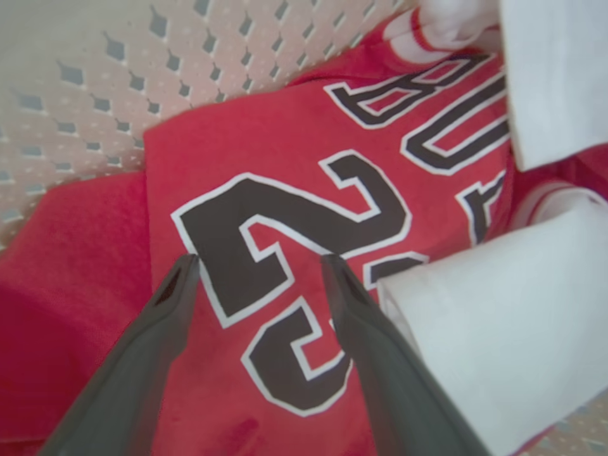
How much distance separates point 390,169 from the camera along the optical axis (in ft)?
0.40

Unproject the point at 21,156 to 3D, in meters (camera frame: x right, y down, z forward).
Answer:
(-0.076, -0.019, 0.074)

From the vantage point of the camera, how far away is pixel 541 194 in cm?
12.9

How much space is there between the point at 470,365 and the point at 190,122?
5.00 inches

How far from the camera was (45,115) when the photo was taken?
68 mm

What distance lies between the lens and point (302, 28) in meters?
0.10

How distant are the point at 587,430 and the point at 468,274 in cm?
10.2

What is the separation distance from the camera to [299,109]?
0.399 feet

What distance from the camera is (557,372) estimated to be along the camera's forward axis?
11.5cm

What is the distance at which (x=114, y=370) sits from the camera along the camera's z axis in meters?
0.06

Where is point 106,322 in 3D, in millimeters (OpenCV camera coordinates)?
(-69, 33, 102)

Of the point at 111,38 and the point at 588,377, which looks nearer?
the point at 111,38

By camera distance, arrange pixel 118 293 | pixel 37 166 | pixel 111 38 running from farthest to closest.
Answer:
pixel 118 293, pixel 37 166, pixel 111 38

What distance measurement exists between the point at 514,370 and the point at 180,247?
0.12 meters

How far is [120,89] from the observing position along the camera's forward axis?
0.08m

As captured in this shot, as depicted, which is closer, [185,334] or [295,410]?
[185,334]

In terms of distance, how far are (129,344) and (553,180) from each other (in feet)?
0.55

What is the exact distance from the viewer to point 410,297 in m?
0.11

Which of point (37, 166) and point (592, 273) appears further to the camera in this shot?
point (592, 273)

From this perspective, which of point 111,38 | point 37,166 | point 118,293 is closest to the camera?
point 111,38

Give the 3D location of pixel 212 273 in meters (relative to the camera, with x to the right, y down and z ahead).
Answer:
(-0.029, 0.015, 0.096)

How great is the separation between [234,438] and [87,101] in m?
0.11

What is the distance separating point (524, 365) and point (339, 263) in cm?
7.5
